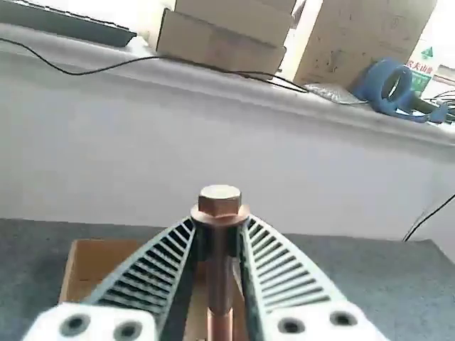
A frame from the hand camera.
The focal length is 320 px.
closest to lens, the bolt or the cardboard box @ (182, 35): the bolt
